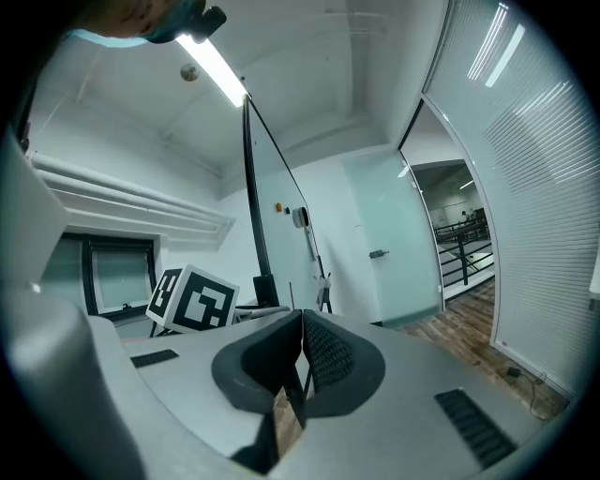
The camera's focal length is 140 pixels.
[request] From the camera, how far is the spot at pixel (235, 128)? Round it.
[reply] 1.83 m from the camera.
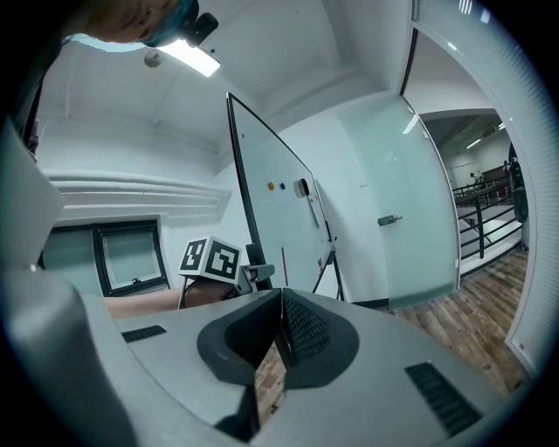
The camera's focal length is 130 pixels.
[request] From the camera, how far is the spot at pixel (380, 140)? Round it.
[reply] 1.05 m from the camera.
